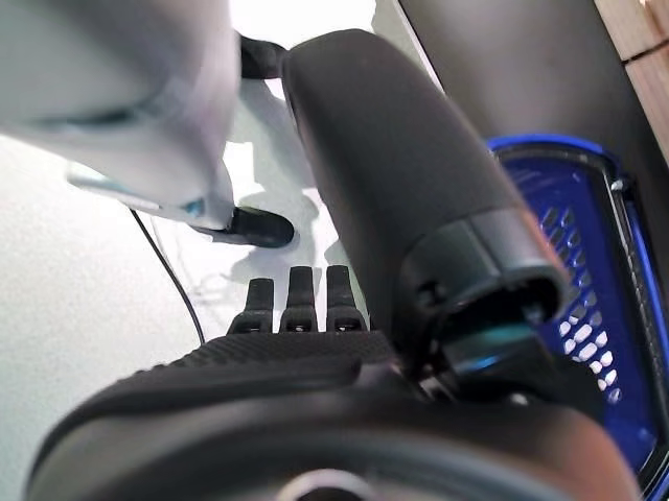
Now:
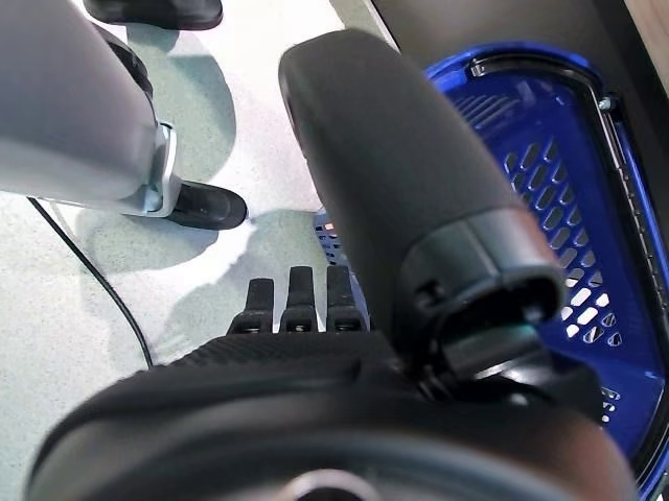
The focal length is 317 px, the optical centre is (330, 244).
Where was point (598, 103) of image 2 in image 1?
[610, 185]
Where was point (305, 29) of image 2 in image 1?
hidden
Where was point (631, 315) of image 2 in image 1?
[631, 377]
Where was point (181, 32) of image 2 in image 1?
[254, 80]
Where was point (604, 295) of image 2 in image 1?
[609, 353]
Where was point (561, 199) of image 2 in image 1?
[575, 261]
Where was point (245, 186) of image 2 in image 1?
[293, 212]
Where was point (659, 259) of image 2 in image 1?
[658, 328]
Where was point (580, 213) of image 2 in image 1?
[591, 276]
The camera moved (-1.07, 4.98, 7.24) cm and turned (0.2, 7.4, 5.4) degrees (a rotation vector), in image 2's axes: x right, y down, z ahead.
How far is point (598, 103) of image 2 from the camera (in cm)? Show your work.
In image 1: (610, 185)
Lens distortion: small
With the camera's turn undone = (610, 185) rotated by (-0.2, -7.4, -5.4) degrees = (538, 170)
Shift in y = 170 − 103 = 67 px
Pixels from centre = 170 − 244 = -74 px
Depth = (focal length × move down − pixels from centre × move ahead) ÷ shift = (317 × 4.98 − (-74) × 7.24) ÷ 67 = (1578.66 − (-535.76)) ÷ 67 = 2114.42 ÷ 67 = 31.6 cm
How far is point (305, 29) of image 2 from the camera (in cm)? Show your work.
In image 1: hidden, so can't triangulate
Depth by eye ≈ 55.9 cm
